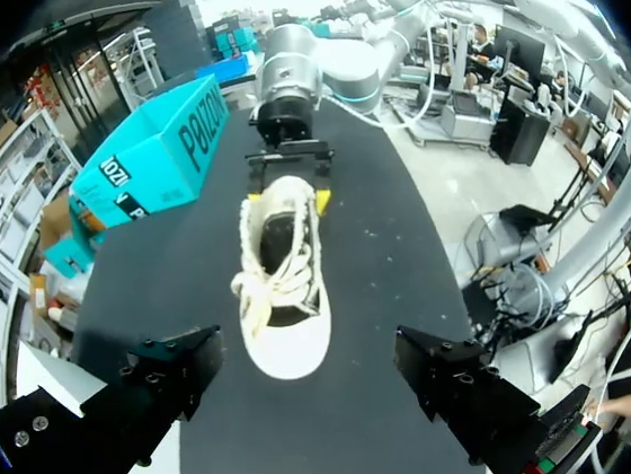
Question: How far back from point (310, 220) is point (270, 66) along the optical axis?
Answer: 77 mm.

Question: Is the distance from the camera to the shoe at (284, 277) smaller than the distance from the camera to point (454, 115)? Reply YES or NO.
Answer: YES.

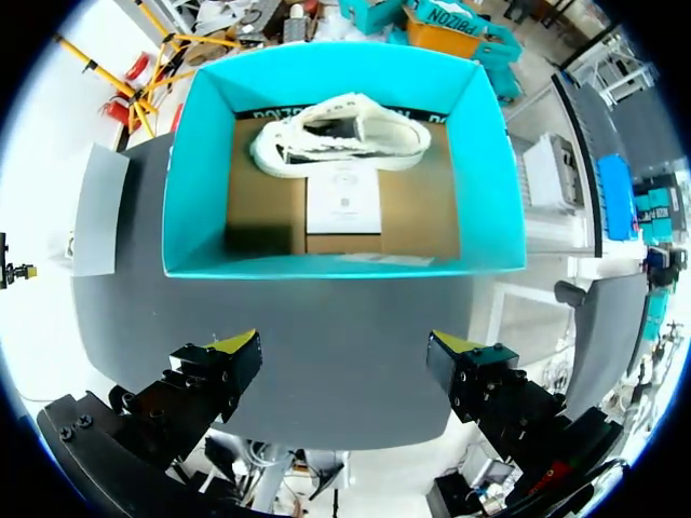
Question: How far back from the white card at (343, 203) is point (539, 277) along the optical axis?
Answer: 679 mm.

Question: Is the distance from the camera to point (531, 174) smaller than the distance from the camera to the teal box at (194, 183)? Reply YES or NO.
Answer: NO.

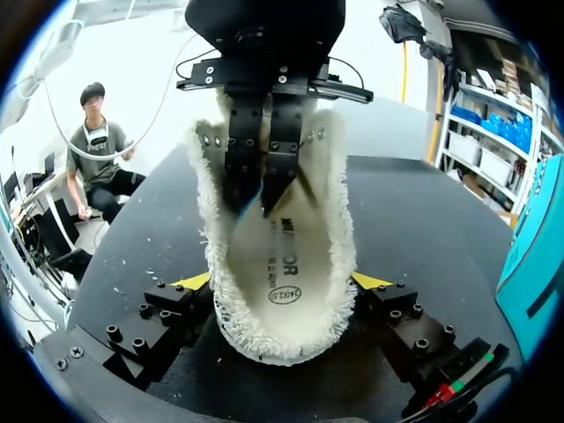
Question: How far back from point (298, 366) is point (308, 149) along the optical axis?
Answer: 52 mm.

Question: Is the distance from the camera to point (336, 349) smaller than the distance from the camera to point (233, 173)? Reply YES or NO.
Answer: YES.

